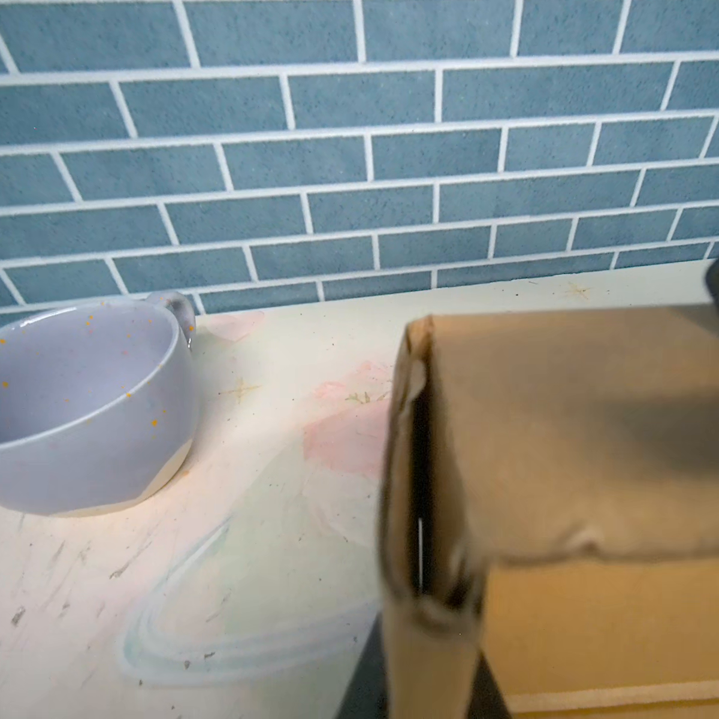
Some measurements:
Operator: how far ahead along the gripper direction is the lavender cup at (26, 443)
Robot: 7.9 centimeters
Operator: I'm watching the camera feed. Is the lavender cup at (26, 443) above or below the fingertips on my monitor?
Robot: above
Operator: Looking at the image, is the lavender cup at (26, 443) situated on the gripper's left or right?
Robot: left
